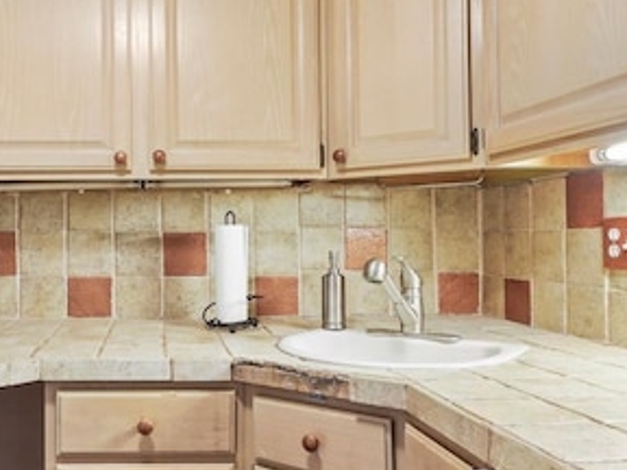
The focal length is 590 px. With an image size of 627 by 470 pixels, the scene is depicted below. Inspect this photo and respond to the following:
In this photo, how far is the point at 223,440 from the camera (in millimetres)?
1253

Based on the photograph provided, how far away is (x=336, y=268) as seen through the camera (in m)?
1.70

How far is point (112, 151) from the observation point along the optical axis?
1.49 m

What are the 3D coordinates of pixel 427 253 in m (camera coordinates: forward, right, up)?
(1.96, 0.33, -0.06)

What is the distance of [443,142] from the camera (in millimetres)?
1515

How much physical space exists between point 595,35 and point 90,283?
1382 mm

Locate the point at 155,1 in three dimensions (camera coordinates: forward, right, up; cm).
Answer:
(152, -42, 62)

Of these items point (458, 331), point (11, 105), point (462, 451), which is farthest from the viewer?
point (458, 331)

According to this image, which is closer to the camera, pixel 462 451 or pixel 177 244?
pixel 462 451

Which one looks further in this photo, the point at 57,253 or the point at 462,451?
the point at 57,253

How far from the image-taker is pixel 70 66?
1.47 meters

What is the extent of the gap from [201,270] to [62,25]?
0.81 metres

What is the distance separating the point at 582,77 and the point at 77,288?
1.38 metres

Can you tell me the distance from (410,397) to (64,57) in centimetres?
117

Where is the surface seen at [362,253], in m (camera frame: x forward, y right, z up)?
(1.92, 0.13, -0.06)

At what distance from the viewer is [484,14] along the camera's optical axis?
1.45 m

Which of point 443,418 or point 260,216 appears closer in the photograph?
point 443,418

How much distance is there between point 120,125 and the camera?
1499 mm

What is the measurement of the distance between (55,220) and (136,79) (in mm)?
525

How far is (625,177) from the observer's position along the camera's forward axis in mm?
1448

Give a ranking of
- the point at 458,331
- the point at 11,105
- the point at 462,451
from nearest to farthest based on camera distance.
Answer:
the point at 462,451
the point at 11,105
the point at 458,331

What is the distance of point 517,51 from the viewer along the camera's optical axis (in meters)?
1.33

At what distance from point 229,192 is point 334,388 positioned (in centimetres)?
86
